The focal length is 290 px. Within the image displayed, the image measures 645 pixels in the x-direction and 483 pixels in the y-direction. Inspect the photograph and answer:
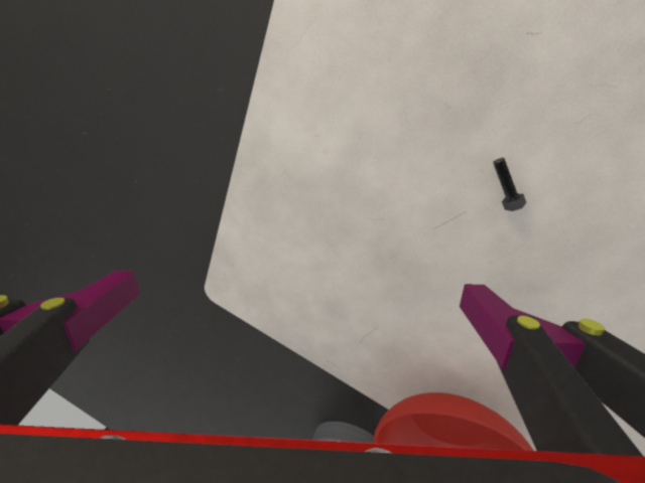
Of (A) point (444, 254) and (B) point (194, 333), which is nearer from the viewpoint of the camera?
(A) point (444, 254)

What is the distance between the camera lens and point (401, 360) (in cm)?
25.1

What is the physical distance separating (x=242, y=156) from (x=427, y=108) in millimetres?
126

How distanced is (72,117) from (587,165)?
368 mm

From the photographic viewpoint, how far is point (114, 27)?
0.20 meters

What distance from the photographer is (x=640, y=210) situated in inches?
5.86

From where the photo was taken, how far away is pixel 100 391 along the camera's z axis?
1.785ft

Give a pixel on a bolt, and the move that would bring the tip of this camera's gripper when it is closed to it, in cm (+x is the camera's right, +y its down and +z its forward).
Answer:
(508, 187), offset (10.8, -4.5, 6.0)

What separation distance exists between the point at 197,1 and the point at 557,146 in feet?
0.71

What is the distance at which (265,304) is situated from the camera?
0.905ft

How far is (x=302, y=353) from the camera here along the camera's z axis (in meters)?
0.29

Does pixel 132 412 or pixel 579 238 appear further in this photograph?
pixel 132 412

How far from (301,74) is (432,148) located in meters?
0.09

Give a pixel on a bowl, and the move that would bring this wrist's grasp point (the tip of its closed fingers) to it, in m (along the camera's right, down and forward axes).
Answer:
(447, 426), offset (0.121, 0.150, 0.167)

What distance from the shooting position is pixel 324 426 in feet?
1.10

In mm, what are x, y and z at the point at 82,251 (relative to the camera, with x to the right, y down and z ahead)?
(-280, 11, 344)

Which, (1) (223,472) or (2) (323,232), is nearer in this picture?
(1) (223,472)

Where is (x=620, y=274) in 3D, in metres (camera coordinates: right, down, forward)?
(0.167, 0.018, 0.165)

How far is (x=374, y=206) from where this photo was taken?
0.640 ft
